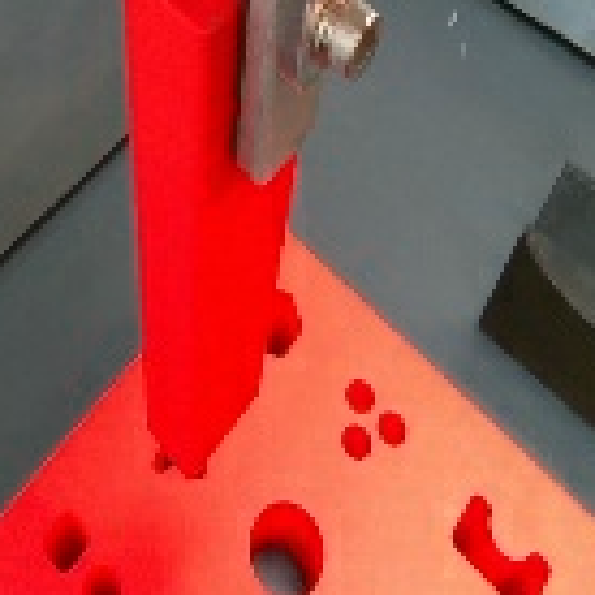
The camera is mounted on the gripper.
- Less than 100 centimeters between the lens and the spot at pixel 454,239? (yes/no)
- yes
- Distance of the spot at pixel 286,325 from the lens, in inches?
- I'd estimate 15.7 inches.
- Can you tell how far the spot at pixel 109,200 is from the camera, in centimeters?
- Its depth is about 45.8 centimeters.
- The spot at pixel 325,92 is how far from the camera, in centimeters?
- I'd say 52.9 centimeters.
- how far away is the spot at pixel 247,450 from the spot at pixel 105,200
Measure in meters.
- Best guess: 0.191 meters.
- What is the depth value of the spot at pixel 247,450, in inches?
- I'd say 13.6 inches.
